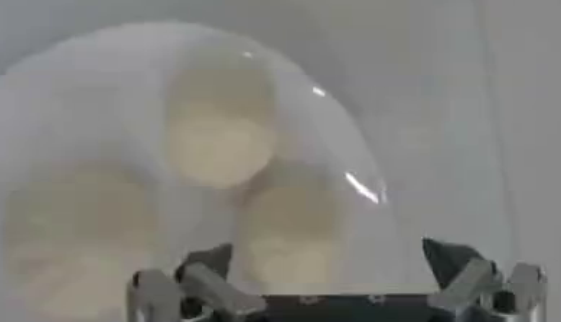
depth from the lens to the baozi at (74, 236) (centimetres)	27.3
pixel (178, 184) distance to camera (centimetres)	30.7
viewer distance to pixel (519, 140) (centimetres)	47.2
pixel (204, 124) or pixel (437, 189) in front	pixel (204, 124)
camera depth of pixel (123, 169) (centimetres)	29.1
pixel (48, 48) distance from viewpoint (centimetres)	26.6
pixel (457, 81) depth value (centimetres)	46.9
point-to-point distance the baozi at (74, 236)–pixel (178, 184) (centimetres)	6.7
